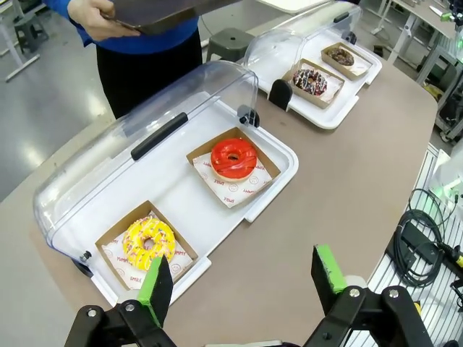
Which sits further from the lens, the red glazed donut at (234, 155) or the yellow donut at (148, 228)? The red glazed donut
In this image, is the red glazed donut at (234, 155) narrower than 4.5 cm? Answer yes or no. No
Along the viewing direction, how far away is the white paper liner at (232, 193)? Around 50.1 cm
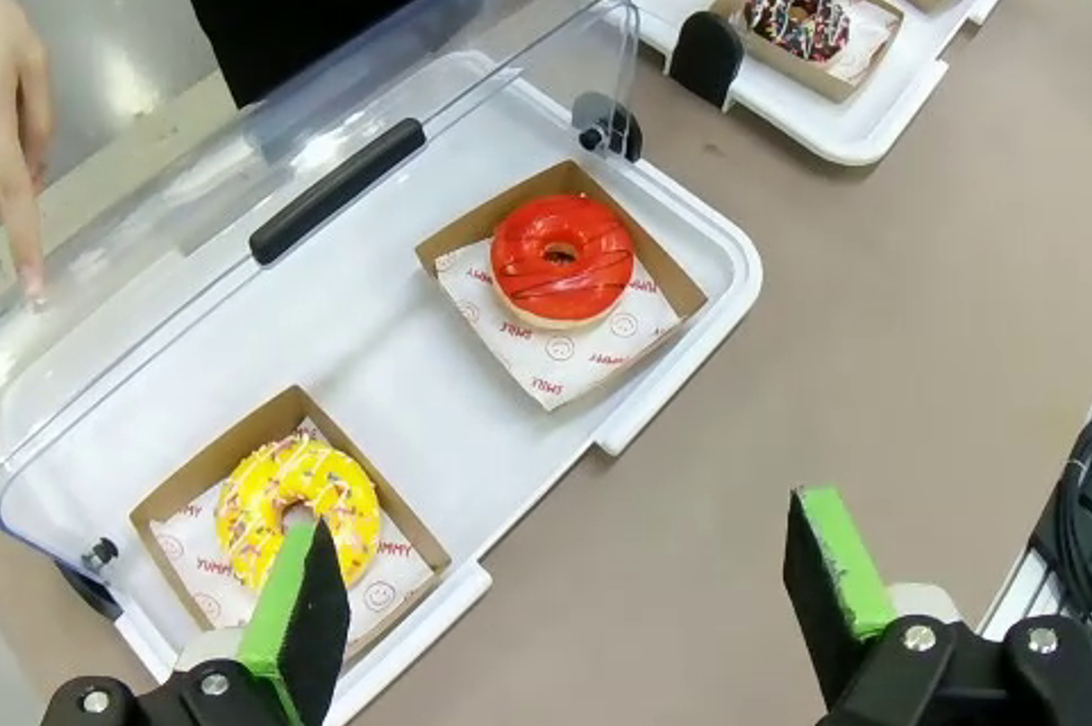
Along the viewing direction, how far away is the cardboard tray at (278, 416)? Around 46.4 cm
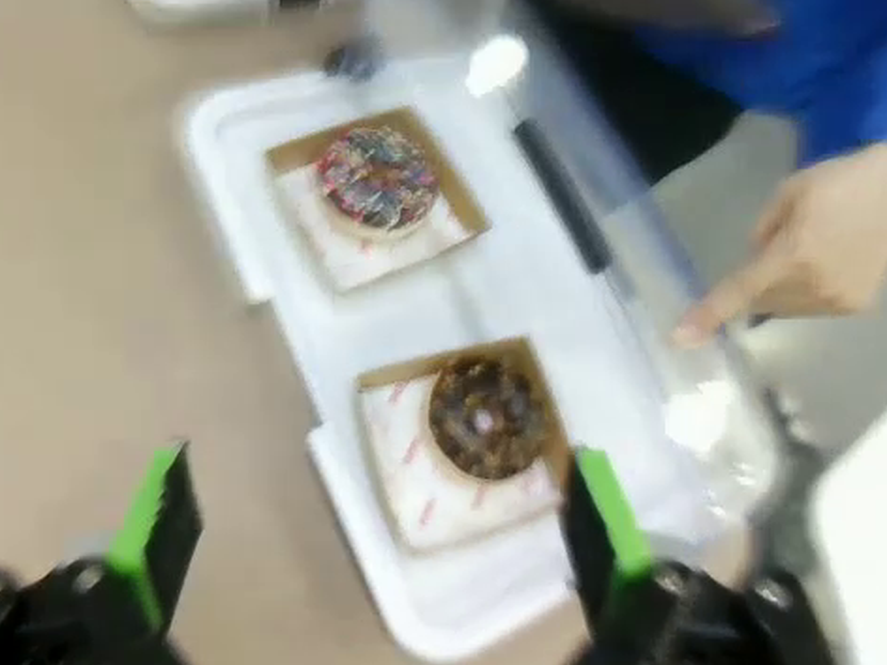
Along the viewing direction, how far away is the sprinkled chocolate donut at (378, 183)? Around 51.6 cm
